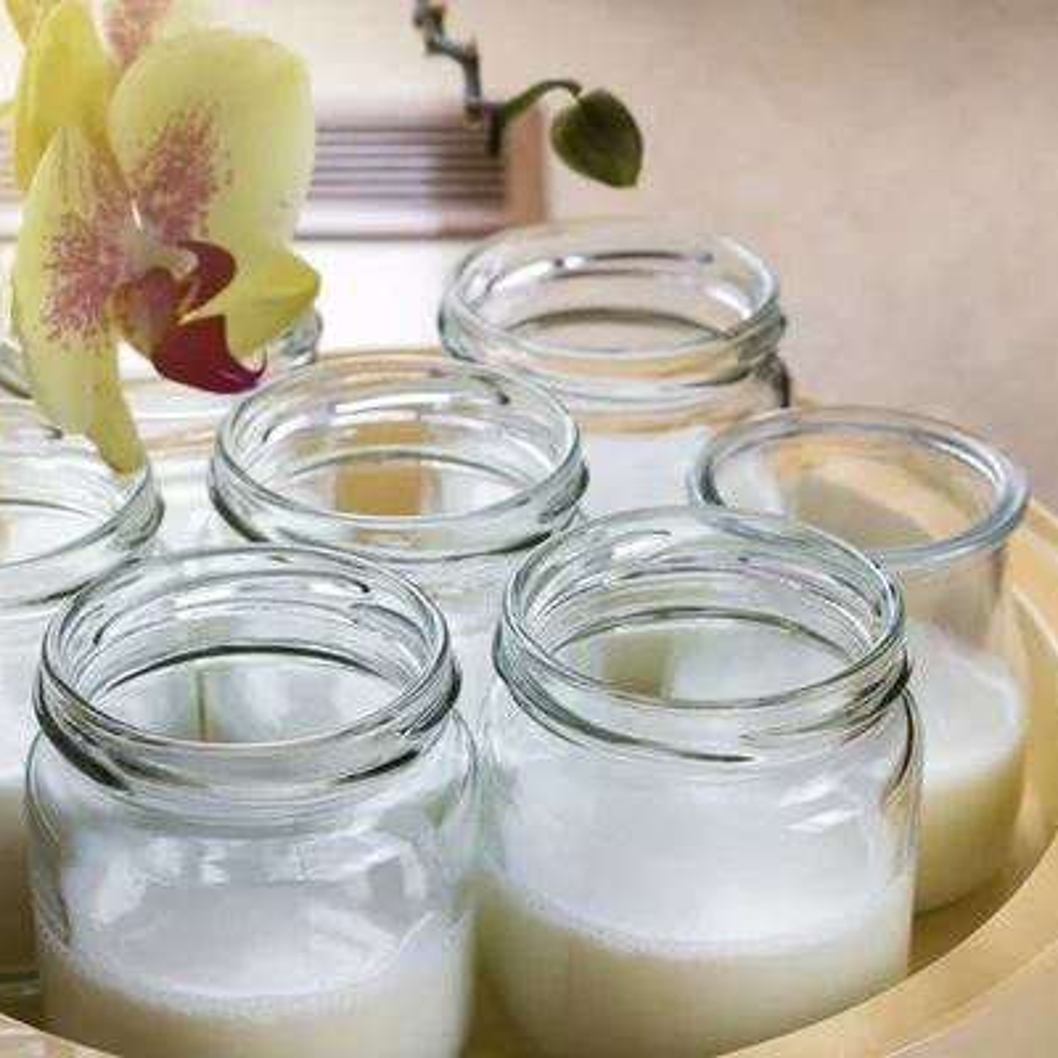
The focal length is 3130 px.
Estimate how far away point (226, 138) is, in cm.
48.6
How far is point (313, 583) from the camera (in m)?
0.510
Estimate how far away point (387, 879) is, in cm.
48.4
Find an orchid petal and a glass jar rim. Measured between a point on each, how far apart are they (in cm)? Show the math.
Orchid petal: pixel (78, 276), depth: about 47.4 cm
Glass jar rim: pixel (197, 757), depth: about 46.4 cm
Gap across the image: about 7.5 cm
Depth gap = 47.4 - 46.4 = 1.0 cm
Straight-line distance = sqrt(gap across the image^2 + depth gap^2) = sqrt(7.5^2 + 1.0^2) = 7.6 cm
